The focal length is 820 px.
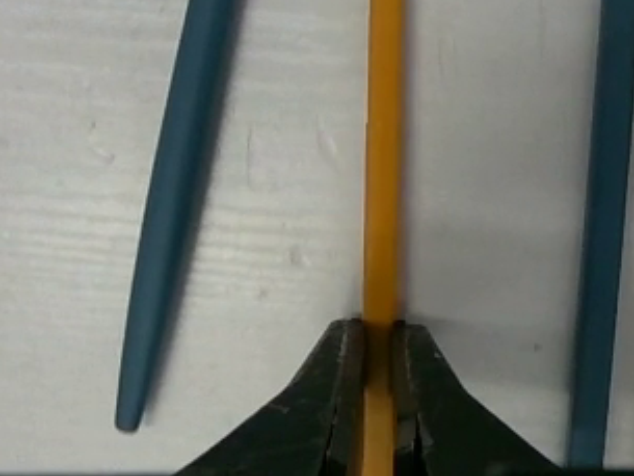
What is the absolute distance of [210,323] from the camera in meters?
0.156

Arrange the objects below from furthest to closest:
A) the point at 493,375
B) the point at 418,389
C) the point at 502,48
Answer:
the point at 493,375
the point at 502,48
the point at 418,389

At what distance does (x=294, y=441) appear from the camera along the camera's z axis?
90 millimetres

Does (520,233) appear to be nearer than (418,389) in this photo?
No

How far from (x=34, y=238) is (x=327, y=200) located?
56 millimetres

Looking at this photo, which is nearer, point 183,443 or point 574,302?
point 574,302

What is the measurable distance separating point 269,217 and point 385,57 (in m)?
0.036

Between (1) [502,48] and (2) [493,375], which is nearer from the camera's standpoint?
(1) [502,48]

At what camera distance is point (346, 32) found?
0.130 m

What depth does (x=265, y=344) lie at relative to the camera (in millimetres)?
156

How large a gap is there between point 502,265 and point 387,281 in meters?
0.020

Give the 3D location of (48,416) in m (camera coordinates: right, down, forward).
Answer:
(-0.054, 0.036, 0.171)

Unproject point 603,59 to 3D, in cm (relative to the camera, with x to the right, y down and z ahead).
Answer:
(4.5, -2.8, 12.4)

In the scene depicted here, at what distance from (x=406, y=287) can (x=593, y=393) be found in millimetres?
39

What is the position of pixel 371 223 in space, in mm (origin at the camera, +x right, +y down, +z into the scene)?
(9, -3, 139)

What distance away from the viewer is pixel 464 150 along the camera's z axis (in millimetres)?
135

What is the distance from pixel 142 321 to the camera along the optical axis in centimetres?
15.6

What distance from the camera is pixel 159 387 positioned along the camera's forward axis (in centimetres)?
16.4

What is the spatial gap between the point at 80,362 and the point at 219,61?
6.8 centimetres

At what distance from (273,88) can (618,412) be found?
8.6 centimetres

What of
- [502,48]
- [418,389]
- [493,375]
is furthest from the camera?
[493,375]

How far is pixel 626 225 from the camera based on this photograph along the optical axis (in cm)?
13.5

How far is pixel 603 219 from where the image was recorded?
13.1cm
